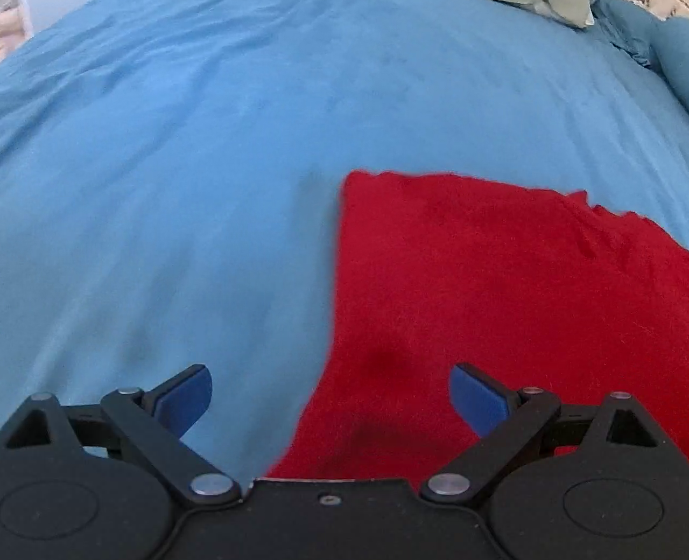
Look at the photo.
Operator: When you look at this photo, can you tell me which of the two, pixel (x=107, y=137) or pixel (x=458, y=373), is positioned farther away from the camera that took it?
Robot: pixel (x=107, y=137)
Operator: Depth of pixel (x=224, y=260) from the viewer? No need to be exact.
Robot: approximately 0.22 m
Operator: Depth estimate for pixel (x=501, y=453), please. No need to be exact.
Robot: approximately 0.07 m
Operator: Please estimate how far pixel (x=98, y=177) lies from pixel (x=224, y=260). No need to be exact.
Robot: approximately 0.12 m
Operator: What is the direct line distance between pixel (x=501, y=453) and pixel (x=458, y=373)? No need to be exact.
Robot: approximately 0.06 m
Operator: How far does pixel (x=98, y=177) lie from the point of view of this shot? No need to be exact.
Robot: approximately 0.24 m
